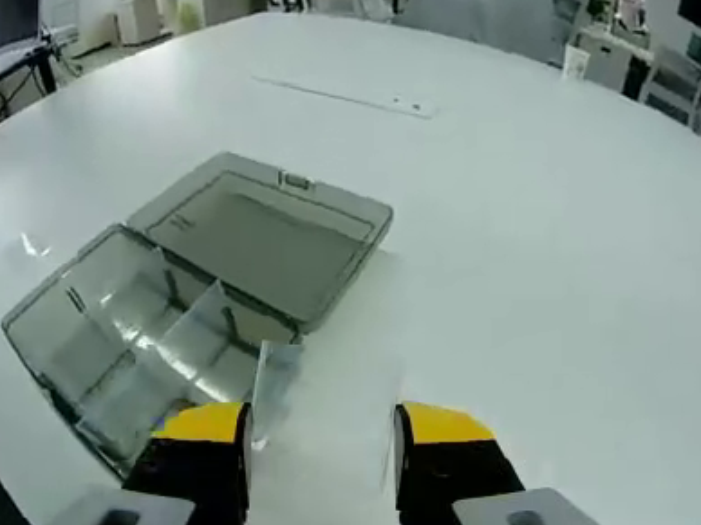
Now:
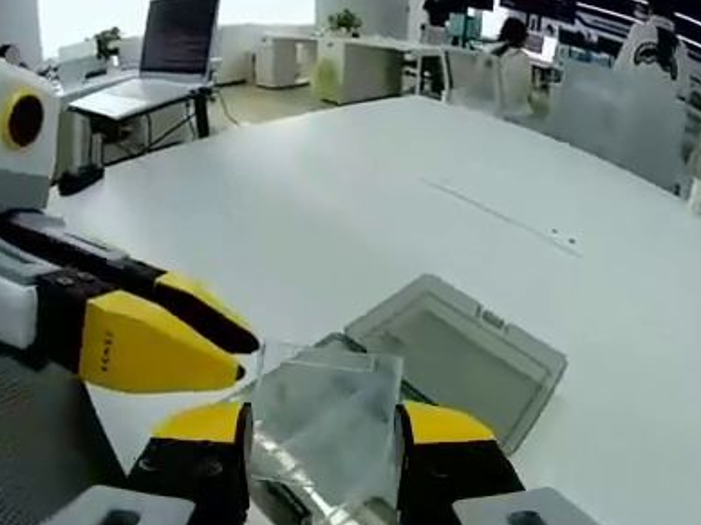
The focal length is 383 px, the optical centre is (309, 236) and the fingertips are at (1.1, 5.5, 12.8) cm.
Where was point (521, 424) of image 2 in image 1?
[337, 285]
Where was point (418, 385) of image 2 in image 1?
[202, 263]
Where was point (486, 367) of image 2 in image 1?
[300, 236]
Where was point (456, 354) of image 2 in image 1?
[262, 228]
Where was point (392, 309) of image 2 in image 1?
[184, 193]
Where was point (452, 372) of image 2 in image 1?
[257, 247]
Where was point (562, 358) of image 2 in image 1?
[387, 209]
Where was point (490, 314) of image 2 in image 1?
[293, 177]
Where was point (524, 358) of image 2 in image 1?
[341, 216]
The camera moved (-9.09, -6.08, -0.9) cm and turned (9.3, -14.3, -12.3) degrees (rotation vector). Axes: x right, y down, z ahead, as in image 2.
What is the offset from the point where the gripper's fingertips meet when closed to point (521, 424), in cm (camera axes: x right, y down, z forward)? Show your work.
Match in image 1: (337, 285)
Lens distortion: too large to triangulate
Depth ≈ 21.7 cm
Right of the camera ≈ 15.0 cm
Down from the camera ≈ 13.4 cm
From the fingertips = (right, down, depth) − fingertips = (15.0, 13.4, 21.7) − (1.1, 5.5, 12.8) = (13.9, 7.9, 8.9) cm
Between the fingers? no
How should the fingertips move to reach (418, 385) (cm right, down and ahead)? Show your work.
Match in image 1: (202, 263)
Lens distortion: too large to triangulate
Depth ≈ 25.6 cm
Right of the camera ≈ 7.9 cm
Down from the camera ≈ 10.8 cm
From the fingertips = (right, down, depth) − fingertips = (7.9, 10.8, 25.6) − (1.1, 5.5, 12.8) = (6.8, 5.3, 12.8) cm
Between the fingers? no
